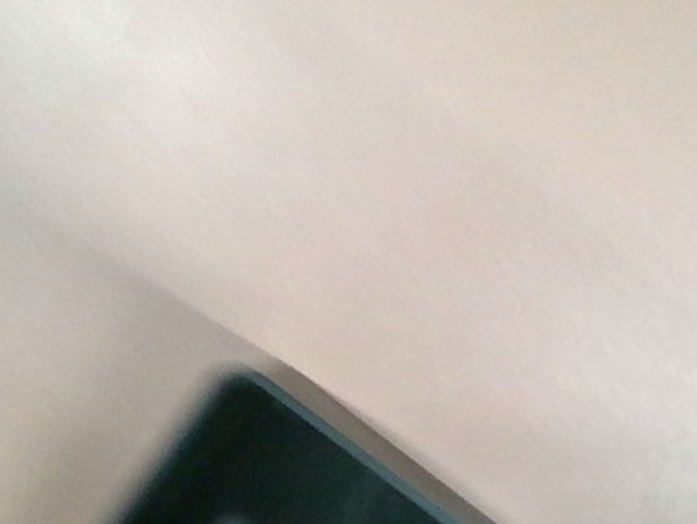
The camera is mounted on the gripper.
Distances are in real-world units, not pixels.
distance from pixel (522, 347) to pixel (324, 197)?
~12.4 centimetres
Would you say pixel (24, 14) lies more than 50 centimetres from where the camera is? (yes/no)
no
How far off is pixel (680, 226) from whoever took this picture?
~36.8 centimetres
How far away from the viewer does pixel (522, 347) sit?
~37.2 centimetres
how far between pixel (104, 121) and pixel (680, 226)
~28.9 centimetres
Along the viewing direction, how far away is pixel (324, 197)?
~37.8 centimetres
